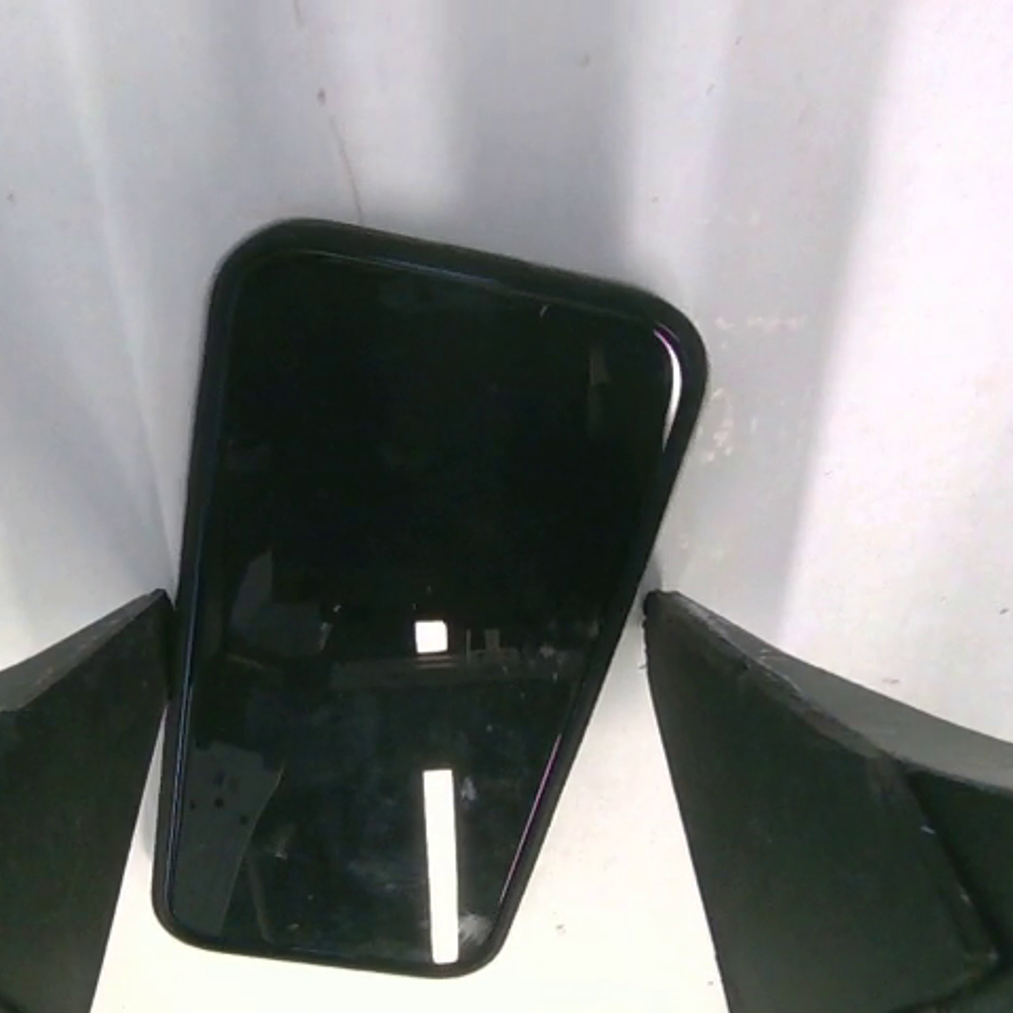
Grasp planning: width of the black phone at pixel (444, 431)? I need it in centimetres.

~7.9 cm

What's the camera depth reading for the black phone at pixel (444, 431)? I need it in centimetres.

~13.3 cm

